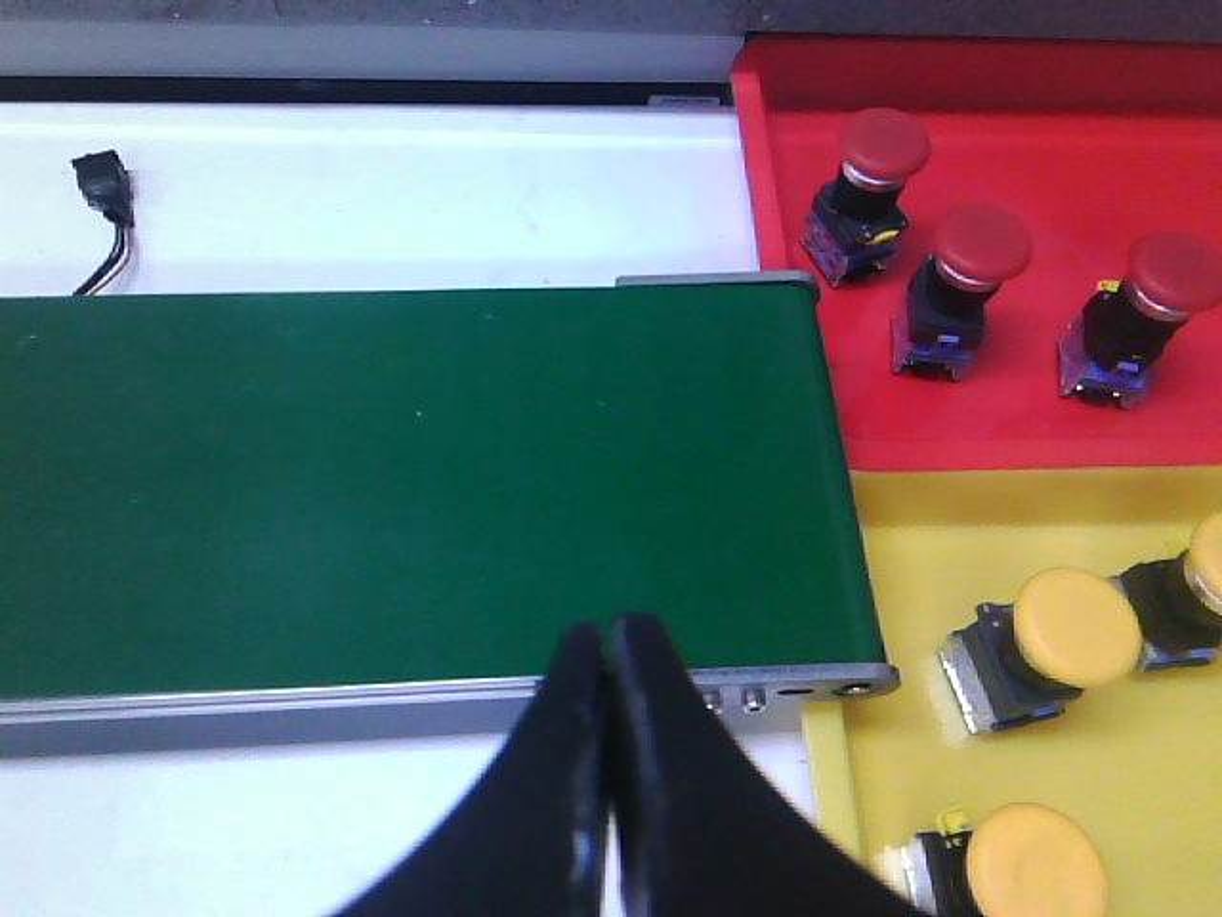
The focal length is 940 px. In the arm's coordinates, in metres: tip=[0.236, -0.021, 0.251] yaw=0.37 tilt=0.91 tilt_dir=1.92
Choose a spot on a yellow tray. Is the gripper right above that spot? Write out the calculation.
Yellow tray: at (1131, 759)
Where the gripper would land: (615, 906)
Offset right in the image ≈ 0.189 m
Offset up in the image ≈ 0.047 m
Image right, in the arm's axes = (cos(yaw), sin(yaw)) = (cos(0.37), sin(0.37)) = (0.932, 0.362)
Image up, in the arm's axes = (-sin(yaw), cos(yaw)) = (-0.362, 0.932)
Move = offset right × image right + offset up × image up = 0.189 × (0.932, 0.362) + 0.047 × (-0.362, 0.932) = (0.159, 0.112) m
Target = tip + move = (0.236, -0.021) + (0.159, 0.112) = (0.395, 0.091) m
Length of the move = √(0.159² + 0.112²) = 0.194 m
Lined up (within 0.02 m)? 0.194 ≥ 0.02, so no
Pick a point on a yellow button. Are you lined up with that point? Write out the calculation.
Yellow button: at (1033, 864)
Where the gripper would land: (615, 906)
Offset right in the image ≈ 0.113 m
Offset up in the image ≈ 0.002 m
Image right, in the arm's axes = (cos(yaw), sin(yaw)) = (cos(0.37), sin(0.37)) = (0.932, 0.362)
Image up, in the arm's axes = (-sin(yaw), cos(yaw)) = (-0.362, 0.932)
Move = offset right × image right + offset up × image up = 0.113 × (0.932, 0.362) + 0.002 × (-0.362, 0.932) = (0.105, 0.043) m
Target = tip + move = (0.236, -0.021) + (0.105, 0.043) = (0.341, 0.022) m
Length of the move = √(0.105² + 0.043²) = 0.113 m
Lined up (within 0.02 m)? 0.113 ≥ 0.02, so no
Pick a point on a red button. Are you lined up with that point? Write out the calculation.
Red button: at (884, 142)
Where the gripper would land: (615, 906)
Offset right in the image ≈ 0.115 m
Offset up in the image ≈ 0.275 m
Image right, in the arm's axes = (cos(yaw), sin(yaw)) = (cos(0.37), sin(0.37)) = (0.932, 0.362)
Image up, in the arm's axes = (-sin(yaw), cos(yaw)) = (-0.362, 0.932)
Move = offset right × image right + offset up × image up = 0.115 × (0.932, 0.362) + 0.275 × (-0.362, 0.932) = (0.008, 0.298) m
Target = tip + move = (0.236, -0.021) + (0.008, 0.298) = (0.244, 0.277) m
Length of the move = √(0.008² + 0.298²) = 0.298 m
Lined up (within 0.02 m)? 0.298 ≥ 0.02, so no
